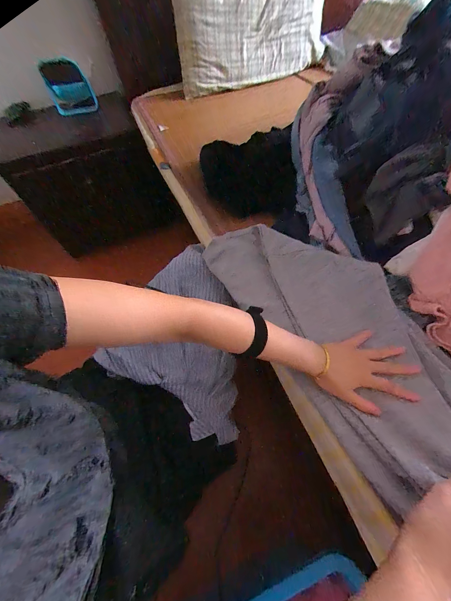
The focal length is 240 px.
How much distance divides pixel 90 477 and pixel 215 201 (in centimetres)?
89.2

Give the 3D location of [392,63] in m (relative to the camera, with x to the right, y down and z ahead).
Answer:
(0.359, -0.510, 0.520)

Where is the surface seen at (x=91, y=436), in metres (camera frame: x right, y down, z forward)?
(-0.156, 0.159, 0.281)

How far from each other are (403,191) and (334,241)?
5.78 inches

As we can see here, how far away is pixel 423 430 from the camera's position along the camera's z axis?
345 millimetres

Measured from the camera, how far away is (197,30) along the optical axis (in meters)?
0.990

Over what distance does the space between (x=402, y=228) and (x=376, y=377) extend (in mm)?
303

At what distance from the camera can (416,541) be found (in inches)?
9.23

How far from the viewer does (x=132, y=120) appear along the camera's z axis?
0.926 meters

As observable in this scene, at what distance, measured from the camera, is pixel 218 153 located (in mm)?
752

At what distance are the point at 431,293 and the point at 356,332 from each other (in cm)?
14.8

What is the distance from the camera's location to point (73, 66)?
0.879 m

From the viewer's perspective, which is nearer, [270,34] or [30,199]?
[30,199]

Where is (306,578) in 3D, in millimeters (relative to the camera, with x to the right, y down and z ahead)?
(130, 445, 385)

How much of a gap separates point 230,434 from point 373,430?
27.1 centimetres

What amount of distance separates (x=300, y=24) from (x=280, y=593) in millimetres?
1810

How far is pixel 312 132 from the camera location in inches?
23.27

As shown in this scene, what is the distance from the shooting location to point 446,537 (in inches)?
9.01

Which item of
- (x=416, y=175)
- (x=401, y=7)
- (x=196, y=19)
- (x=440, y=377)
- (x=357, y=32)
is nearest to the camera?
(x=440, y=377)

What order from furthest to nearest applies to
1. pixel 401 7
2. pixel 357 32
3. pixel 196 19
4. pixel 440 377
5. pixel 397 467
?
pixel 357 32
pixel 401 7
pixel 196 19
pixel 440 377
pixel 397 467

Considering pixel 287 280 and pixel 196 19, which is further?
pixel 196 19

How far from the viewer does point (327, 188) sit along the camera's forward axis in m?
0.554

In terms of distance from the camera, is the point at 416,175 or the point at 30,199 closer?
the point at 416,175
